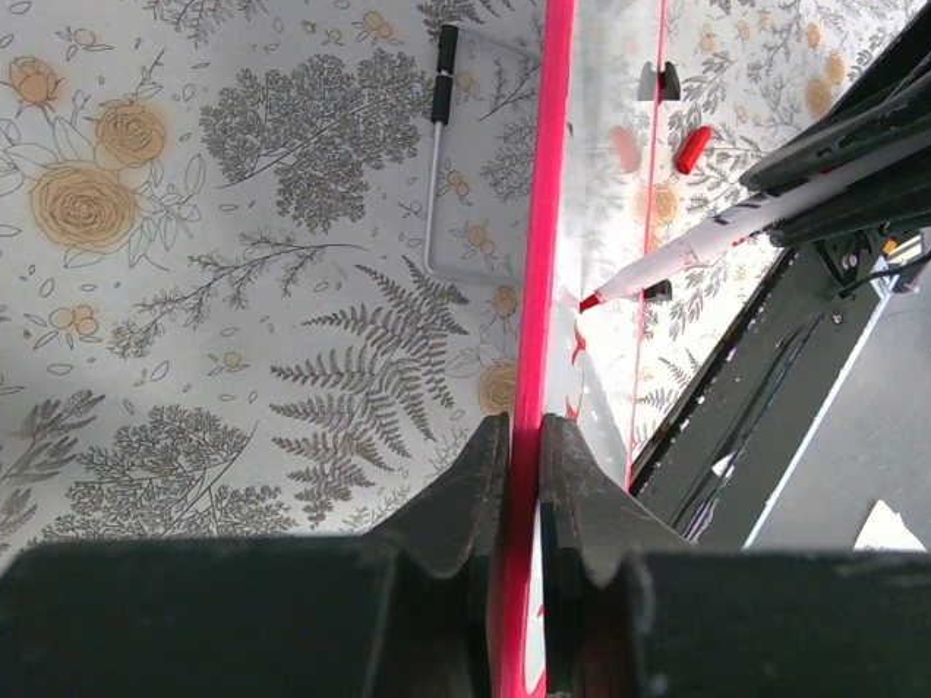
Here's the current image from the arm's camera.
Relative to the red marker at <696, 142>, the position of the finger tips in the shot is lower.
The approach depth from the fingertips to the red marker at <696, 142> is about 346 millimeters.
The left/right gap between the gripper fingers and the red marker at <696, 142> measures 118 millimeters right.
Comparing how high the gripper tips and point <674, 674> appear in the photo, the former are higher.
